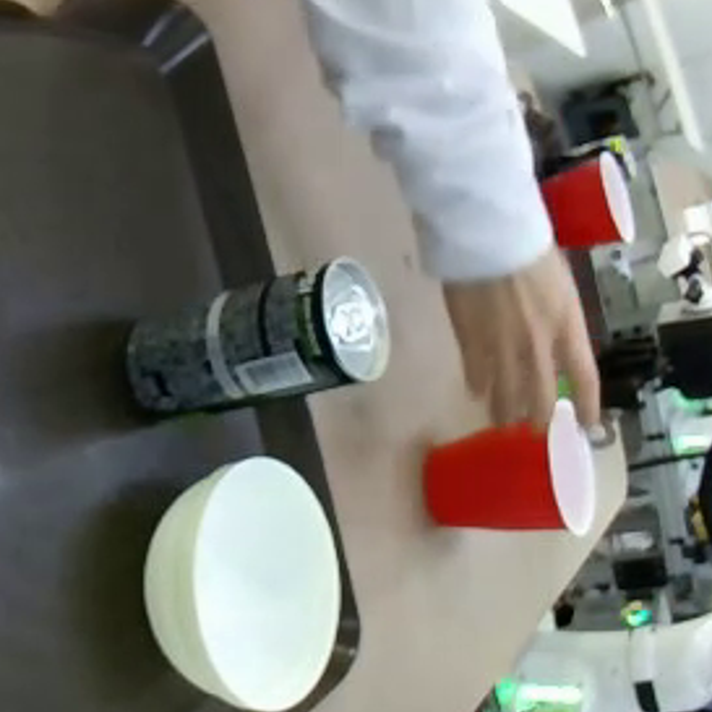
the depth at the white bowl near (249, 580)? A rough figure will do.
40 cm
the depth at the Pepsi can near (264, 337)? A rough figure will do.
37 cm
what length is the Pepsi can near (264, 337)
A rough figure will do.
12 cm
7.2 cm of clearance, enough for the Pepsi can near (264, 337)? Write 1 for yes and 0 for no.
1
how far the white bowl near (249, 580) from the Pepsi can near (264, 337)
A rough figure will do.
11 cm
